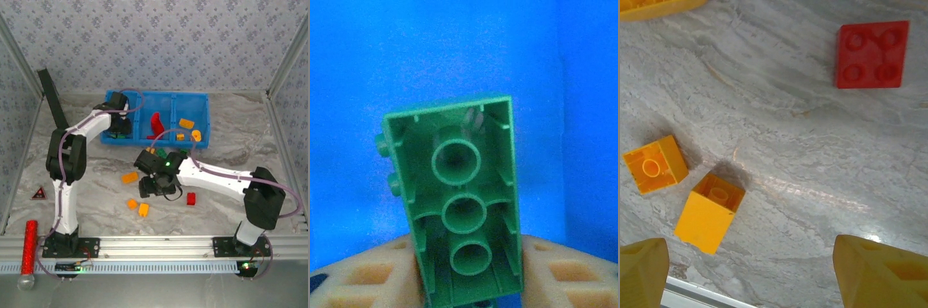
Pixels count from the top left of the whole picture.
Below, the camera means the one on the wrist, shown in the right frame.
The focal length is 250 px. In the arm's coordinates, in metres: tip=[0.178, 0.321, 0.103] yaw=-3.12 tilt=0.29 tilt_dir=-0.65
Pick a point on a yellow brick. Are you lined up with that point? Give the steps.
Yellow brick: at (708, 214)
Going straight down, the gripper lands at: (779, 173)
Error right in the picture: about -0.041 m
Error up in the picture: about -0.019 m
Picture right, in the arm's axes = (cos(yaw), sin(yaw)) = (cos(-3.12), sin(-3.12)) = (-1.000, -0.022)
Picture up, in the arm's axes = (-sin(yaw), cos(yaw)) = (0.022, -1.000)
Move = error right * picture right + error up * picture up = -0.041 * (-1.000, -0.022) + (-0.019) * (0.022, -1.000) = (0.041, 0.020) m
Goal = tip + move = (0.178, 0.321) + (0.041, 0.020) = (0.219, 0.341) m
Length of the move = sqrt(0.041^2 + 0.020^2) = 0.046 m
Lined up (within 0.02 m)? 0.046 >= 0.02, so no
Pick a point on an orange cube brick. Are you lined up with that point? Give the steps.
Orange cube brick: at (655, 164)
Going straight down, the gripper lands at: (779, 173)
Error right in the picture: about -0.083 m
Error up in the picture: about 0.008 m
Picture right, in the arm's axes = (cos(yaw), sin(yaw)) = (cos(-3.12), sin(-3.12)) = (-1.000, -0.022)
Picture up, in the arm's axes = (-sin(yaw), cos(yaw)) = (0.022, -1.000)
Move = error right * picture right + error up * picture up = -0.083 * (-1.000, -0.022) + 0.008 * (0.022, -1.000) = (0.083, -0.006) m
Goal = tip + move = (0.178, 0.321) + (0.083, -0.006) = (0.261, 0.315) m
Length of the move = sqrt(0.083^2 + (-0.006)^2) = 0.083 m
Lined up (within 0.02 m)? 0.083 >= 0.02, so no
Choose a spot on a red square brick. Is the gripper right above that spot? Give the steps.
Red square brick: at (873, 54)
Going straight down, the gripper lands at: (779, 173)
Error right in the picture: about 0.050 m
Error up in the picture: about 0.073 m
Picture right, in the arm's axes = (cos(yaw), sin(yaw)) = (cos(-3.12), sin(-3.12)) = (-1.000, -0.022)
Picture up, in the arm's axes = (-sin(yaw), cos(yaw)) = (0.022, -1.000)
Move = error right * picture right + error up * picture up = 0.050 * (-1.000, -0.022) + 0.073 * (0.022, -1.000) = (-0.048, -0.074) m
Goal = tip + move = (0.178, 0.321) + (-0.048, -0.074) = (0.130, 0.247) m
Length of the move = sqrt((-0.048)^2 + (-0.074)^2) = 0.088 m
Lined up (within 0.02 m)? 0.088 >= 0.02, so no
